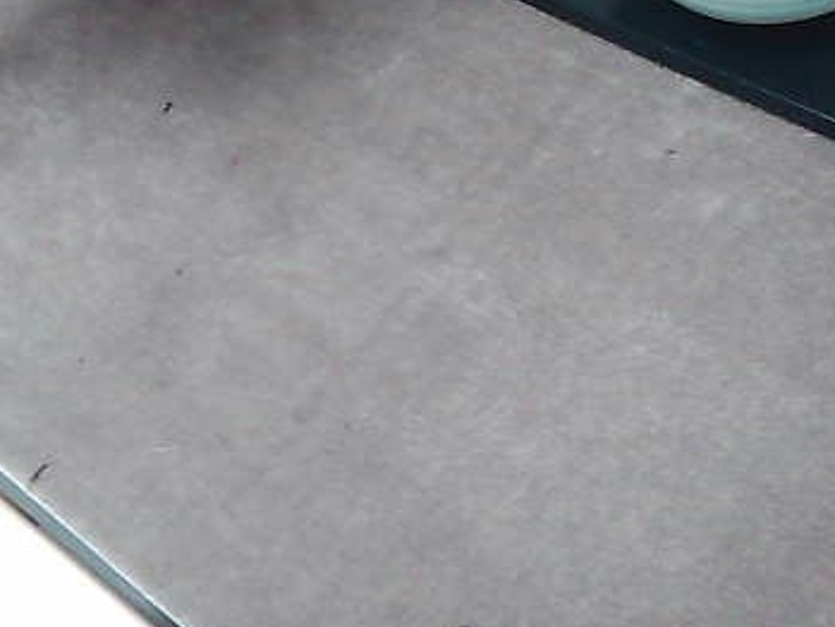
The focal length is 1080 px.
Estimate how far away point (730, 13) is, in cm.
34.2
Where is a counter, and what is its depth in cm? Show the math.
Pixel: (498, 369)
Endpoints: (176, 619), (556, 22)
Size in pixels = √((556 - 176)² + (619 - 22)²) = 708 px
True size ≈ 25.4 cm
Distance from the camera = focal length · true size / size in pixels = 1080 · 25.4 / 708 = 38.7 cm
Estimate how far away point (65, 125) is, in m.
0.451
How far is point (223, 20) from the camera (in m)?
0.445
